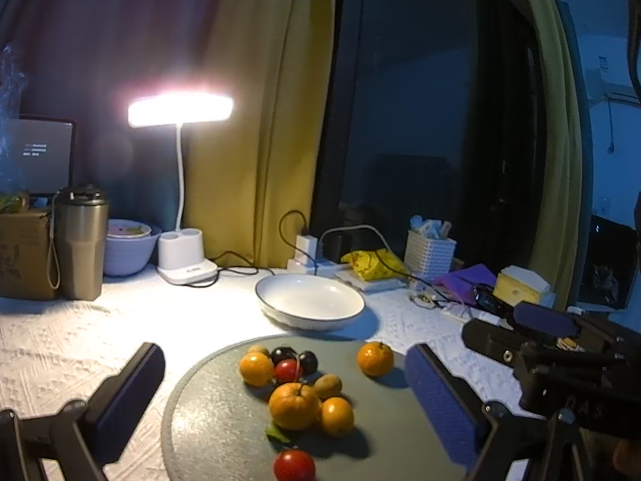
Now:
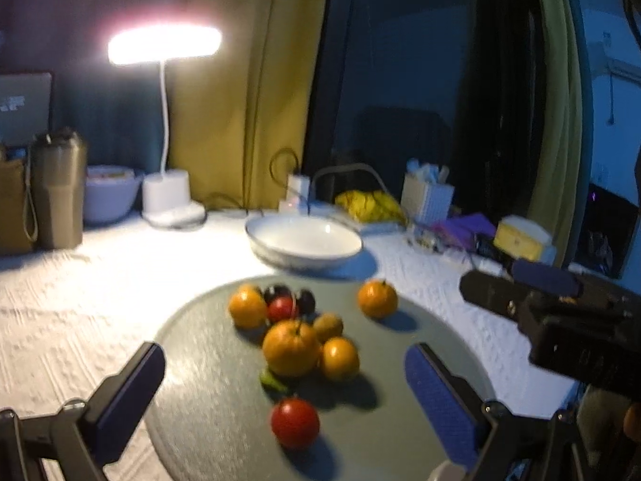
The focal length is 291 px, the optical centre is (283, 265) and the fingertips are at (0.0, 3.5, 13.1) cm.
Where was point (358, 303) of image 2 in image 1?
[358, 362]
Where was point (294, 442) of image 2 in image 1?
out of view
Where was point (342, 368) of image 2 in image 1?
[339, 423]
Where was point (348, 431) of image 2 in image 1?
[341, 476]
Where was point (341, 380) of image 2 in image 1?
[337, 433]
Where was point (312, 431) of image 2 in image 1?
[310, 476]
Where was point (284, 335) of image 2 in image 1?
[288, 394]
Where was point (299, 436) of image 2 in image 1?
[298, 480]
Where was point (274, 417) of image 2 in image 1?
[277, 464]
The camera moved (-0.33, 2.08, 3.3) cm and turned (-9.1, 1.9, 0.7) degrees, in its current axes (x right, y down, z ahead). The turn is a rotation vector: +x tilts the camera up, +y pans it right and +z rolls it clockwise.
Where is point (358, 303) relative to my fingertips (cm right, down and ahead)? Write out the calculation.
Same point in image 1: (358, 362)
Lens distortion: too large to triangulate
Depth by eye ≈ 30.4 cm
Right of the camera ≈ 8.1 cm
Down from the camera ≈ 4.0 cm
Offset = (right, down, depth) − fingertips = (8.1, 4.0, 30.4) − (0.0, 3.5, 13.1) = (8.1, 0.5, 17.3) cm
Would closing now pinch that exact spot? no
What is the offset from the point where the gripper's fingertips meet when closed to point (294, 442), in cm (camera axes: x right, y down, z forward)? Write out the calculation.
Same point in image 1: out of view, so can't triangulate
Depth by eye ≈ 14.6 cm
Right of the camera ≈ 0.6 cm
Down from the camera ≈ 10.2 cm
Offset = (right, down, depth) − fingertips = (0.6, 10.2, 14.6) − (0.0, 3.5, 13.1) = (0.6, 6.7, 1.5) cm
Would closing now pinch that exact spot? no
